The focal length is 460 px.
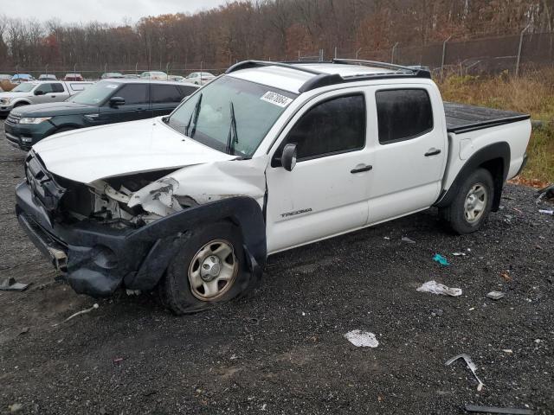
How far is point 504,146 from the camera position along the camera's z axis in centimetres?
545

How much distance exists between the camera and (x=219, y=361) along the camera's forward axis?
3.15 metres

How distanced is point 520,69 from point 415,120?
14.1 metres

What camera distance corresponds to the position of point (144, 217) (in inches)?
129

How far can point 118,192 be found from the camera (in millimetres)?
3369

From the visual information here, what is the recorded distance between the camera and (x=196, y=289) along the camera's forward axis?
3.54m

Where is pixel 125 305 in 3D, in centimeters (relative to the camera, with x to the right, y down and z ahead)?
(-125, 81, 378)

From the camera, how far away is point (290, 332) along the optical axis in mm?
3523

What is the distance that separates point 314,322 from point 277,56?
59807mm

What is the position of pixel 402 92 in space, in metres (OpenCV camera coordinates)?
(1.25, -1.14, 4.56)

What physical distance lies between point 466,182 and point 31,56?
85.5 metres

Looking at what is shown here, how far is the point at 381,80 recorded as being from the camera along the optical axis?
4406mm

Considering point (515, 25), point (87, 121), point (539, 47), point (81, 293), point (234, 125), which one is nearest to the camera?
point (81, 293)

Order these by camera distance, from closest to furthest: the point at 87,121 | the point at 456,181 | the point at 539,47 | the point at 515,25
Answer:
the point at 456,181
the point at 87,121
the point at 539,47
the point at 515,25

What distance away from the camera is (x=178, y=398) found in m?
2.80

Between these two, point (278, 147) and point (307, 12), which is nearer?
point (278, 147)

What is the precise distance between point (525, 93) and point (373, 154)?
10.6m

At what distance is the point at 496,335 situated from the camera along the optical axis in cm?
362

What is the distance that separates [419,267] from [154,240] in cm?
284

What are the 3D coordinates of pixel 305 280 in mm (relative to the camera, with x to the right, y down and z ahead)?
(265, 689, 4340)

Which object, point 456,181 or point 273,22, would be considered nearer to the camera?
point 456,181

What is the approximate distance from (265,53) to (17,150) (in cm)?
5743

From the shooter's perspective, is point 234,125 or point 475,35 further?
point 475,35
